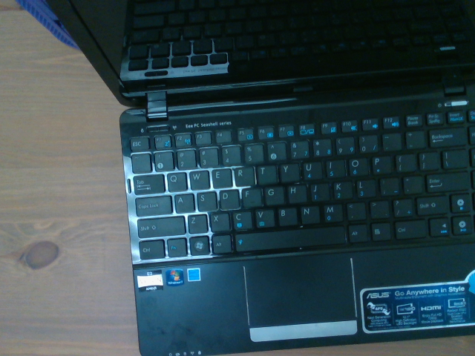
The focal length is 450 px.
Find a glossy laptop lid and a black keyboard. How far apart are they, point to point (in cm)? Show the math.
Glossy laptop lid: pixel (281, 36), depth ≈ 32.8 cm
Black keyboard: pixel (297, 193), depth ≈ 32.7 cm
Offset across the image ≈ 11.4 cm
Depth offset = 32.8 - 32.7 = 0.1 cm
Distance = √(offset across the image² + depth offset²) = √(11.4² + 0.1²) = 11.4 cm
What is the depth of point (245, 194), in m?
0.326
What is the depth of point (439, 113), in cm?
32.8
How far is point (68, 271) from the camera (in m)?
0.369
